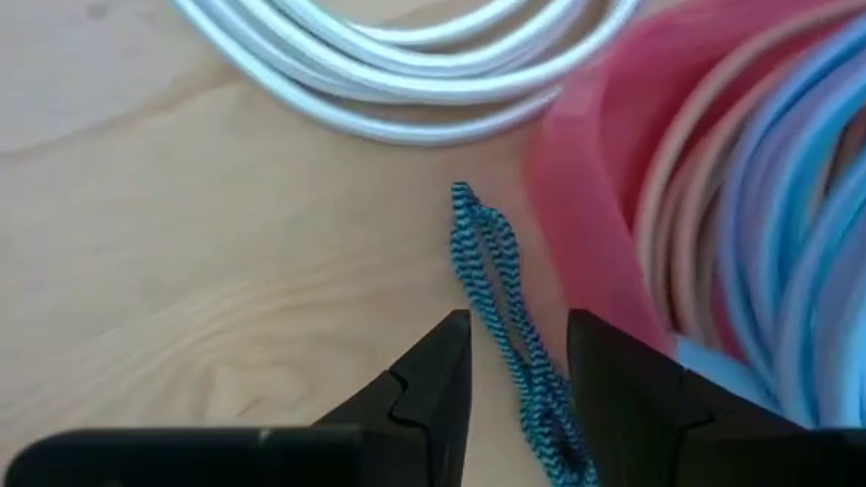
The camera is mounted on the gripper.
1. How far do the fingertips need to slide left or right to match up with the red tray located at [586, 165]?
1.9 cm to the right
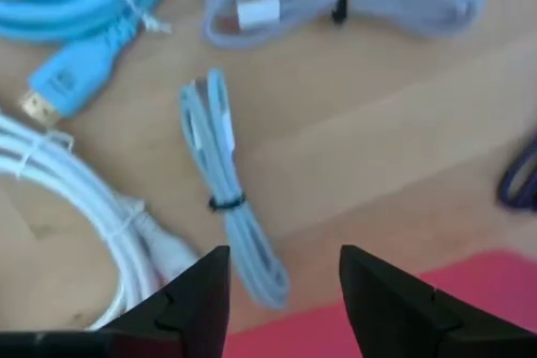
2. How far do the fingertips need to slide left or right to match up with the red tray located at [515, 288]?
13.0 cm to the right
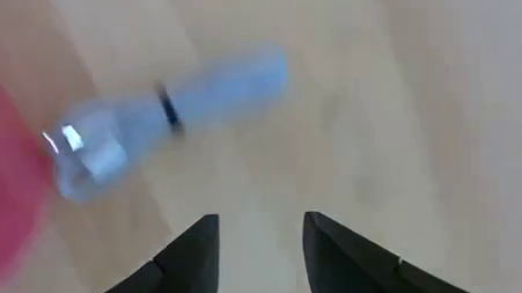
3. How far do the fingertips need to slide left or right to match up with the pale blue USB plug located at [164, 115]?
3.9 cm to the left
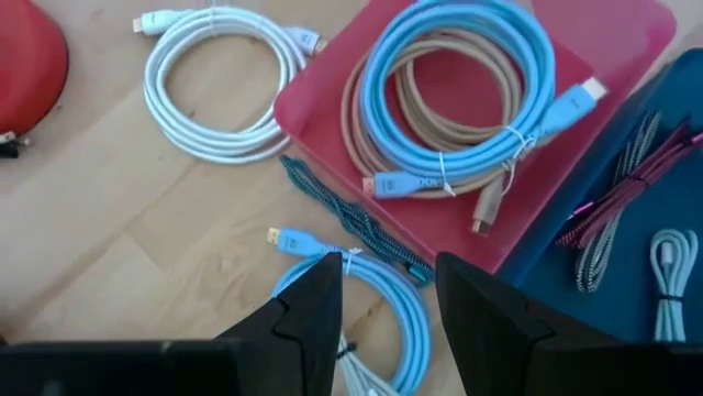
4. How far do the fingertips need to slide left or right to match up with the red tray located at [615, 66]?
21.8 cm to the right
